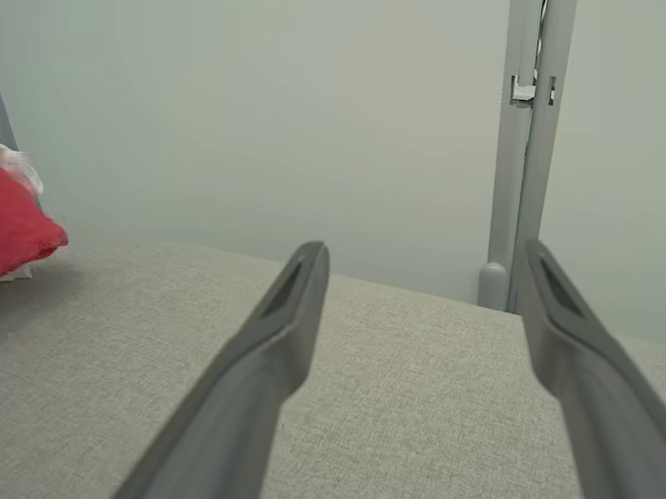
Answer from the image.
Measured from the camera, point (23, 321) is 372 mm away.
The straight-line distance between point (577, 29) and point (171, 222) is 729 mm.
Measured from the camera, the closer of point (108, 120) and point (18, 280) is point (18, 280).
The Euclidean distance from point (414, 194) to point (108, 120) measures 556 mm.
The actual distance between point (18, 280) and point (182, 28) is close to 440 mm.
In the comparison between point (171, 222) and point (577, 29), the closer to the camera is point (577, 29).
The camera sees point (414, 194) at a depth of 647 mm.
Seen from the camera, point (182, 28) lies at a depth of 694 mm.
